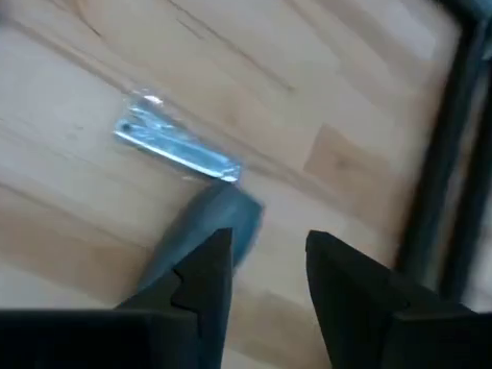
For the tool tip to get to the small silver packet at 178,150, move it five centimetres left, zero centimetres up and eleven centimetres forward.
